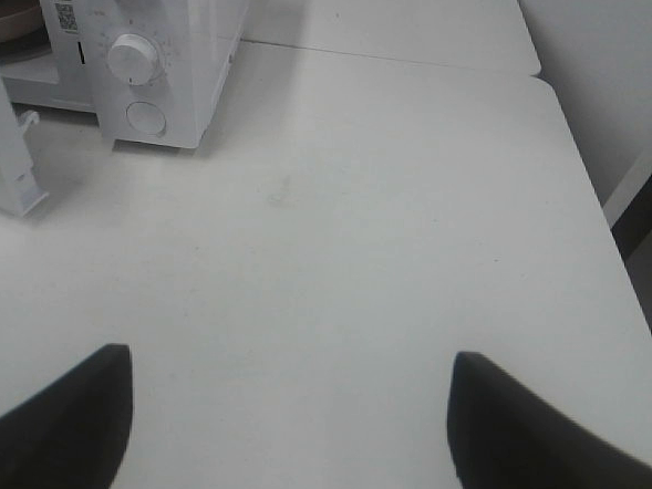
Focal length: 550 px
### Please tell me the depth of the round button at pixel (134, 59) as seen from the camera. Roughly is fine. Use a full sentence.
The round button at pixel (134, 59) has a depth from the camera of 44 centimetres.

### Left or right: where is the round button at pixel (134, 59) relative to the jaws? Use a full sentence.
To bring the tool in line with the round button at pixel (134, 59), nudge it left.

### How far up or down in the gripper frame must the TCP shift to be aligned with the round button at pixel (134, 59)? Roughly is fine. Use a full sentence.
To line the gripper up with the round button at pixel (134, 59) in its own frame, it must move 5 centimetres up.

